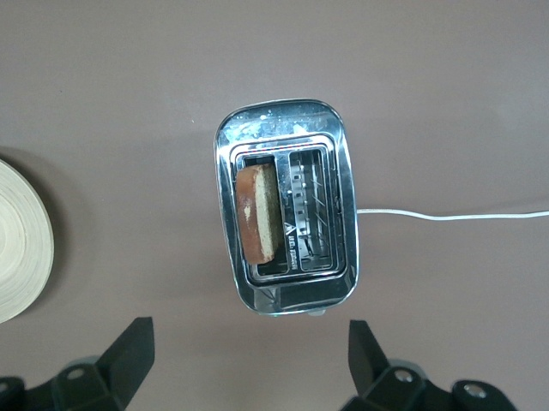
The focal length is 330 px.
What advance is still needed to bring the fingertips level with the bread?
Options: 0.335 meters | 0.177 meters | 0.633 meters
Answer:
0.177 meters
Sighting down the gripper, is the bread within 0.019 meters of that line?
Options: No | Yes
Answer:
No
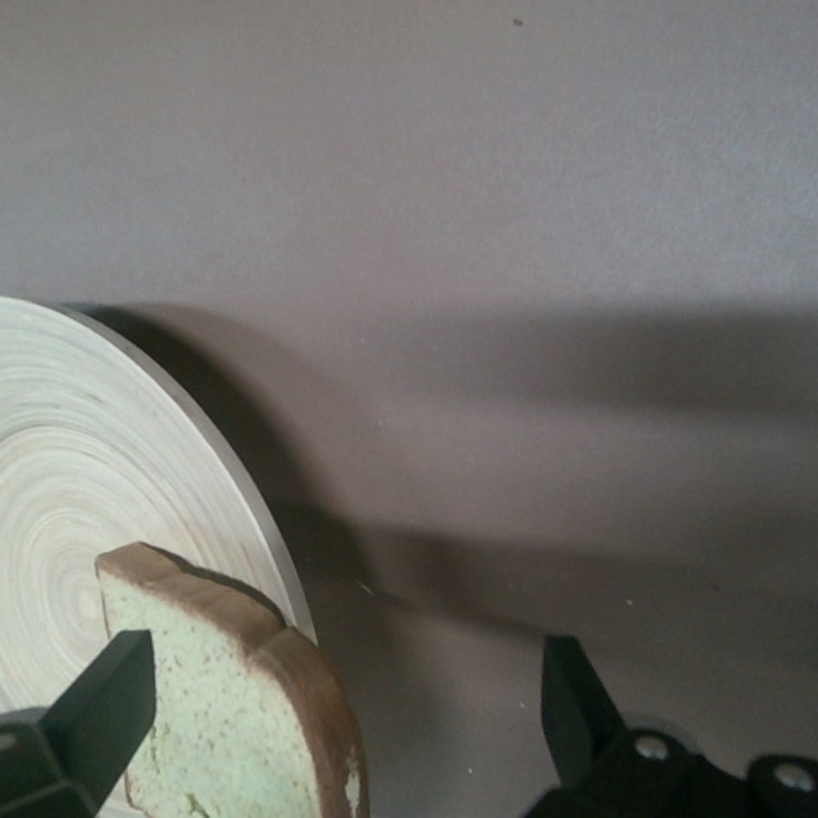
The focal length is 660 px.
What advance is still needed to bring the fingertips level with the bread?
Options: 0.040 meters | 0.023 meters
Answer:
0.040 meters
